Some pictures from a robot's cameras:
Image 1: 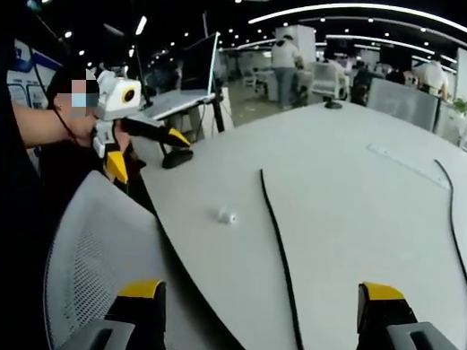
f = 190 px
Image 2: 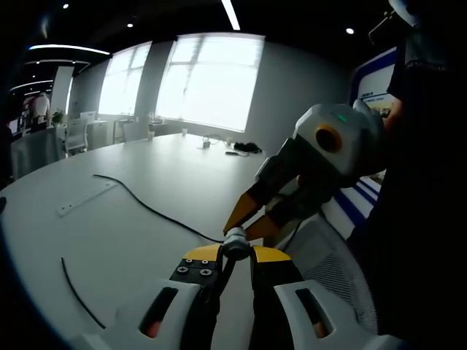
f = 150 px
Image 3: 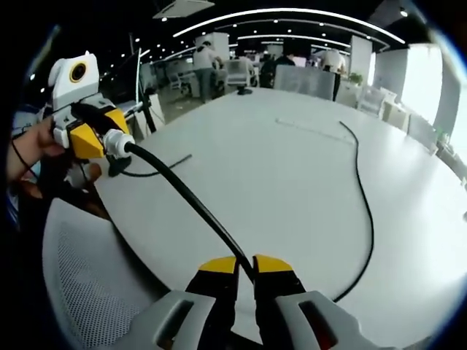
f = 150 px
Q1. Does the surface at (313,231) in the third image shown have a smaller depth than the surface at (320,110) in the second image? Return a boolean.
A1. false

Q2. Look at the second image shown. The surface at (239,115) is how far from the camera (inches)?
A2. 96.1

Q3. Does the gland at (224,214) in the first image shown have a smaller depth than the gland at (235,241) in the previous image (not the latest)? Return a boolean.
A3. false

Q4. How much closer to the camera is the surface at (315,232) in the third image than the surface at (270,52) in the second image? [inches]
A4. 66.7

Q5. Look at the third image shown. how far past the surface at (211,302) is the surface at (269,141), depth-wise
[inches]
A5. 15.3

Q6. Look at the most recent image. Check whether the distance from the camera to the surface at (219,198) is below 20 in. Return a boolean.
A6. true

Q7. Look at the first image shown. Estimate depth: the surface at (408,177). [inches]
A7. 13.2

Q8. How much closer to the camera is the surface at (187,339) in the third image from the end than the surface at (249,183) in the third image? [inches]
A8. 6.4

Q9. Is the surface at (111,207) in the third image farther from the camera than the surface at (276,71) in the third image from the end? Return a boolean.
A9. false

